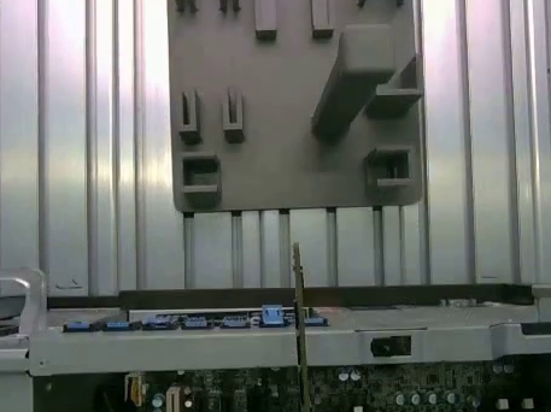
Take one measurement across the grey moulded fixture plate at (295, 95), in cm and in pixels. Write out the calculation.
Physical size ~ 20.0 cm
Opposite edges: (171, 86), (420, 80)
Size in pixels = sqrt((420 - 171)**2 + (86 - 80)**2) = 249 px
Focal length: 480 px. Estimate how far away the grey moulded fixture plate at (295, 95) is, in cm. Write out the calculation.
Depth = focal length * physical size / size in pixels = 480 * 20.0 / 249 = 38.6 cm
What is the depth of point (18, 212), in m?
0.391
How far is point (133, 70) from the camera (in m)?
0.398
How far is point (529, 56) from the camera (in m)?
0.415
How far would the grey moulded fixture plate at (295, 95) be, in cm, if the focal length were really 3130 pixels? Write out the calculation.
Depth = focal length * physical size / size in pixels = 3130 * 20.0 / 249 = 251.4 cm
